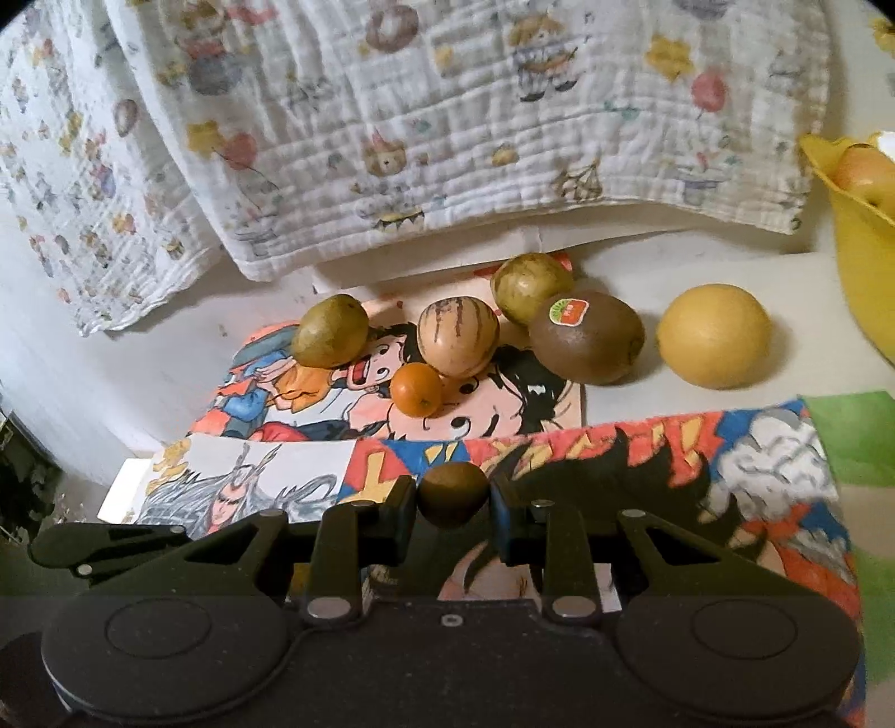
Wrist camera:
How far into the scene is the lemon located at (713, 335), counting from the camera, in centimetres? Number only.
17.2

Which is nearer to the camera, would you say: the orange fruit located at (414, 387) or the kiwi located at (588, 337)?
kiwi

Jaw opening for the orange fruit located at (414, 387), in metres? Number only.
0.033

